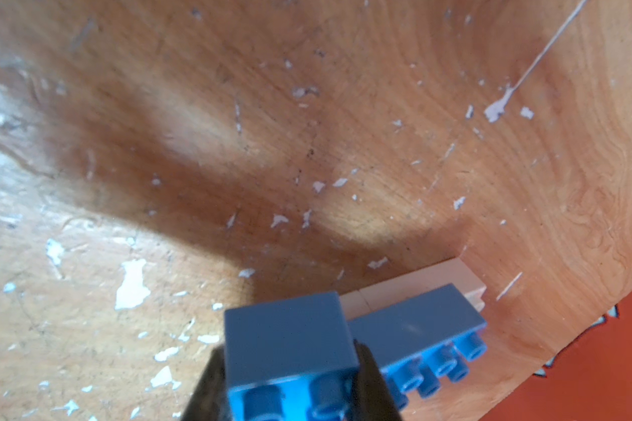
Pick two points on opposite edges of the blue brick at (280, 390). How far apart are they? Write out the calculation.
True size ≈ 3.0 cm
Endpoints: (229, 400), (351, 378)
Apparent size = √((351 - 229)² + (400 - 378)²) = 124 px
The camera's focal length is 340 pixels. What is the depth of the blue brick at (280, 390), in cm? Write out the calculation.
Depth = focal length · true size / apparent size = 340 · 3.0 / 124 = 8.2 cm
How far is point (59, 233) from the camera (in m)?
0.083
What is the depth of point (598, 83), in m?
0.145
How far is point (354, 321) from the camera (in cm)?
13.0
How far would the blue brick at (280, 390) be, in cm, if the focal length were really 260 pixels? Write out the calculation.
Depth = focal length · true size / apparent size = 260 · 3.0 / 124 = 6.3 cm
